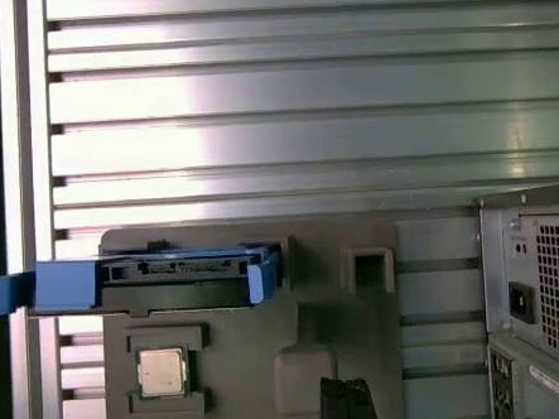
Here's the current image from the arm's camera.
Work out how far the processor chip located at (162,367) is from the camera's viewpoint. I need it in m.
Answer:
Along the camera's viewing axis, the processor chip located at (162,367) is 0.349 metres out.
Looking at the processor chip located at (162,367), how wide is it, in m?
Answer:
The processor chip located at (162,367) is approximately 0.033 metres in width.
